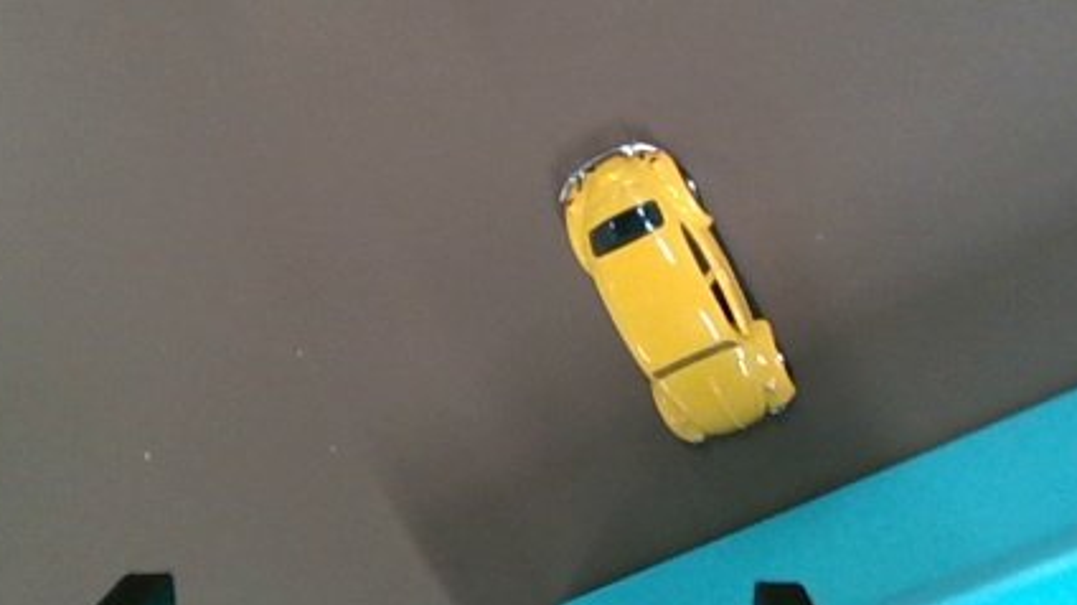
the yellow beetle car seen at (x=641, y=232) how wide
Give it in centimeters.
Roughly 4.5 cm
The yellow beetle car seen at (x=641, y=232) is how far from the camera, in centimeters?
Roughly 32.7 cm
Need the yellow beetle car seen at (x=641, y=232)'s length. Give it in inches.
Roughly 4.2 in
